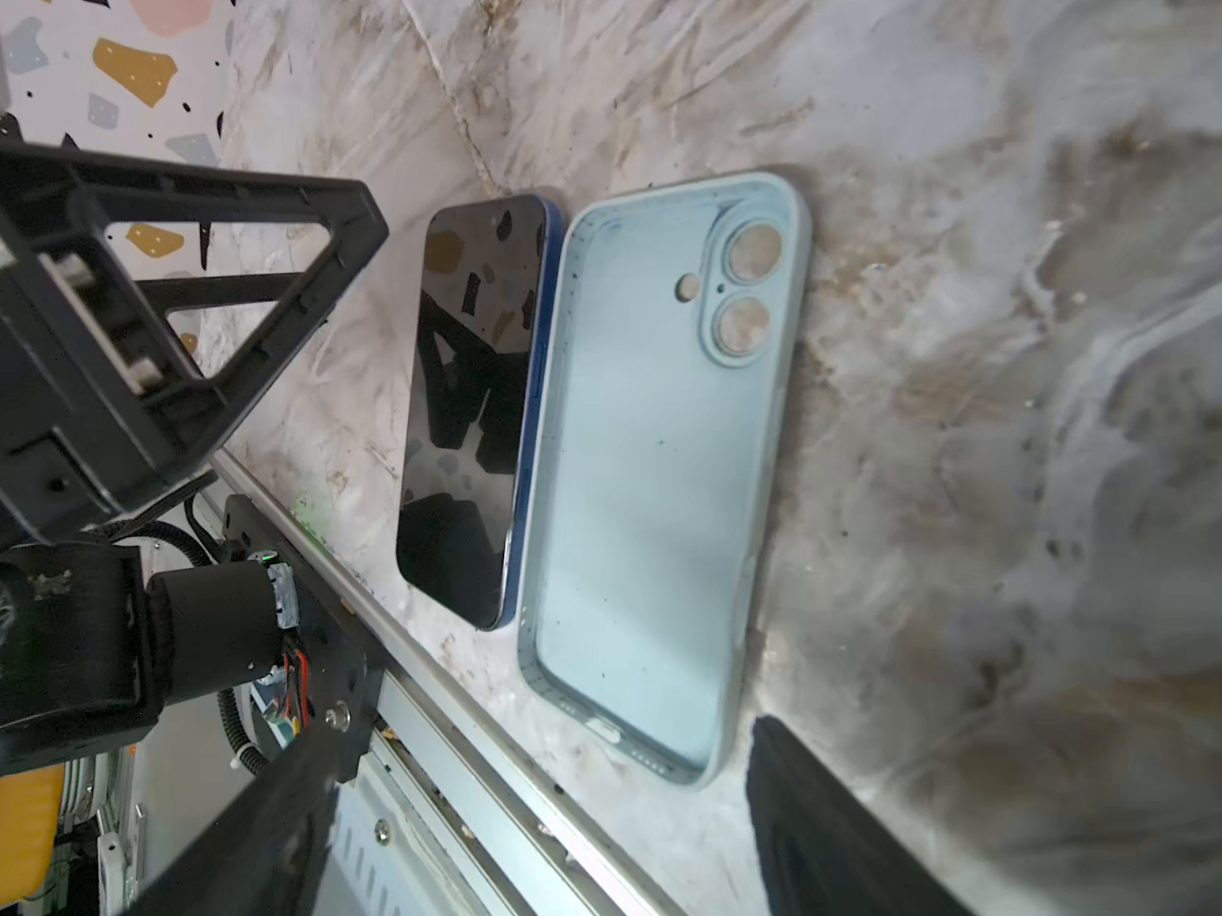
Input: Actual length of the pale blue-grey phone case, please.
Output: About 15.5 centimeters.
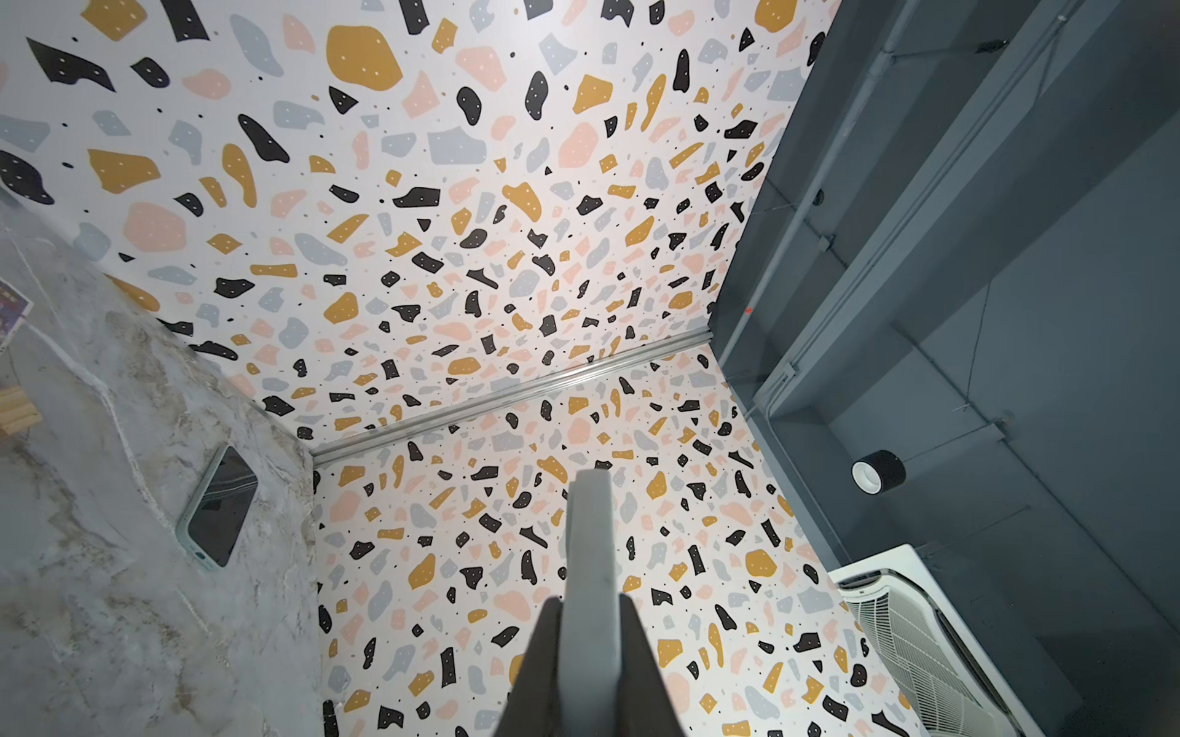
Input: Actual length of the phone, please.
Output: About 13.8 centimeters.
